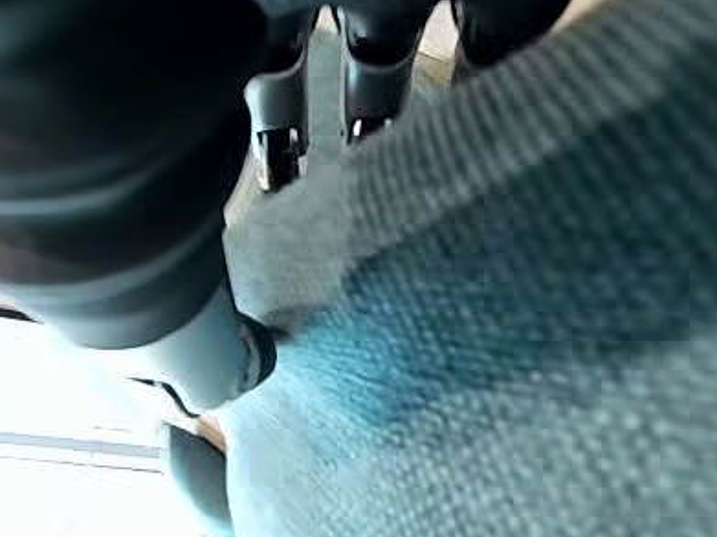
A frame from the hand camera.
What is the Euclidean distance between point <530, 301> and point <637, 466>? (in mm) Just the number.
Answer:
26
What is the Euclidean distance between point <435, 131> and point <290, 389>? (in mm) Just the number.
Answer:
65
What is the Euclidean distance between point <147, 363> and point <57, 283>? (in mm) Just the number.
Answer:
25
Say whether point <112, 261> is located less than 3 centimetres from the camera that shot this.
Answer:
No
